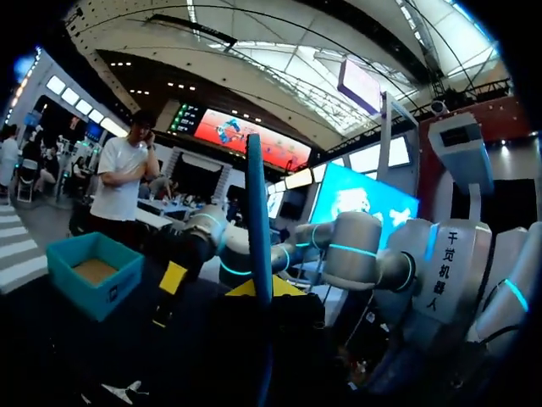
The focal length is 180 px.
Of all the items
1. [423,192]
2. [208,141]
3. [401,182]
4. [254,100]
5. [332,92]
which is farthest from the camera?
[208,141]

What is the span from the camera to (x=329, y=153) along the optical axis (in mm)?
5942

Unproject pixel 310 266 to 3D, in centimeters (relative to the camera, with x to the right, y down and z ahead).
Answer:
(52.9, 76.1, 219.3)

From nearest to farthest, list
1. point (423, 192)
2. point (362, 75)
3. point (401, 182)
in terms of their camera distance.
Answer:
point (362, 75) → point (423, 192) → point (401, 182)

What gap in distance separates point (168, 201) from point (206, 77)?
13.260 feet

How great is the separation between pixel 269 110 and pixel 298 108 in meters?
0.962

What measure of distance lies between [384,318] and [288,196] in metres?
5.890

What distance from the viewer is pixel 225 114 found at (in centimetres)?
593.9

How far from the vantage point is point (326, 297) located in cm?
171.1

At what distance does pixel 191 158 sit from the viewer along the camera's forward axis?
243.55 inches

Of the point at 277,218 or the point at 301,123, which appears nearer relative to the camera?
the point at 301,123

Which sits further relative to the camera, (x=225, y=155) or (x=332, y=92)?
(x=225, y=155)

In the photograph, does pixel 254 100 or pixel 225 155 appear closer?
pixel 254 100

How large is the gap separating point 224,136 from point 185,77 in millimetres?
2791

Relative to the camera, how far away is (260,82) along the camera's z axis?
470.2 cm

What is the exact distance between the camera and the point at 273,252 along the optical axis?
57.2cm

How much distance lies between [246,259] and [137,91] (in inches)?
328.53

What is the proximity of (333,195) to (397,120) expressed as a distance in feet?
11.617

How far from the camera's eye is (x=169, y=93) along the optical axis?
524.0cm

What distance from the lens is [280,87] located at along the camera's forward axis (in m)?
4.894

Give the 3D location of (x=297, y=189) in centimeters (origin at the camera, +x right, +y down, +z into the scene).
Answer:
(96.5, -62.3, 607.1)

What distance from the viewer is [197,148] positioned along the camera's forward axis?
6189mm

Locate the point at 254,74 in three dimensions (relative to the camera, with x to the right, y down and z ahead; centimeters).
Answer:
(-47.4, -422.3, 451.7)
